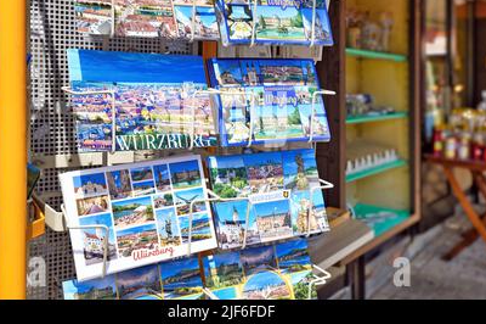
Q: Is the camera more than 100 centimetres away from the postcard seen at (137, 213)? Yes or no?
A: No.
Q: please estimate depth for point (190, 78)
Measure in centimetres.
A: 83.3 centimetres.
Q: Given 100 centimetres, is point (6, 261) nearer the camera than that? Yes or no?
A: Yes.
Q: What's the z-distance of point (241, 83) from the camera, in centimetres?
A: 83.7 centimetres.
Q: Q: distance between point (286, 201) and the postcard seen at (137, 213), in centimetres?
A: 16.6 centimetres.
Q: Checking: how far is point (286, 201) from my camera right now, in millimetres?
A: 853 millimetres.
